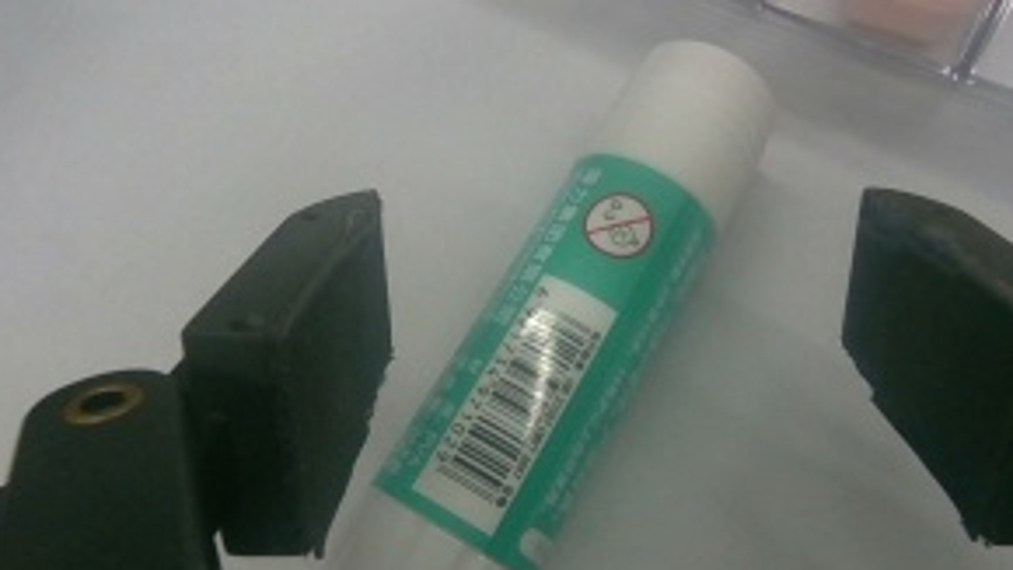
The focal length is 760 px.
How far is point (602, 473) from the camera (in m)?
0.12
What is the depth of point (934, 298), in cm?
8.2
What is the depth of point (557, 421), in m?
0.10
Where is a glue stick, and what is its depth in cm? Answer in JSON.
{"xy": [459, 519], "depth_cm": 9.0}
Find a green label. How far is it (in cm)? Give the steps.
Pixel: (525, 400)
Opposite edges: (451, 533), (669, 183)
Span in pixels = √((669 - 451)² + (533 - 183)²) = 412 px
Real span ≈ 5.5 cm
Depth = focal length · real span / span in pixels = 760 · 5.5 / 412 = 10.1 cm
